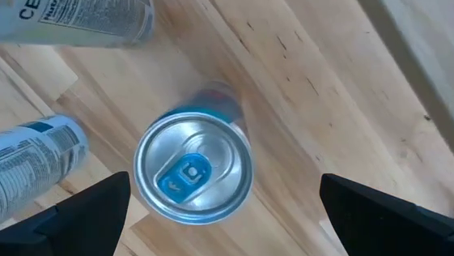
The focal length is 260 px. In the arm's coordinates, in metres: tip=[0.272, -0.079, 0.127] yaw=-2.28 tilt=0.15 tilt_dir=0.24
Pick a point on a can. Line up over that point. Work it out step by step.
Can: at (193, 166)
Where the gripper would land: (233, 179)
Gap right in the picture ≈ -0.016 m
Gap up in the picture ≈ 0.006 m
Picture right, in the arm's axes = (cos(yaw), sin(yaw)) = (cos(-2.28), sin(-2.28)) = (-0.651, -0.759)
Picture up, in the arm's axes = (-sin(yaw), cos(yaw)) = (0.759, -0.651)
Move = gap right × picture right + gap up × picture up = -0.016 × (-0.651, -0.759) + 0.006 × (0.759, -0.651) = (0.015, 0.008) m
New position = tip + move = (0.272, -0.079) + (0.015, 0.008) = (0.287, -0.071) m
Length of the move = √(0.015² + 0.008²) = 0.017 m
Lined up before moving (within 0.02 m)? 0.017 < 0.02, so yes
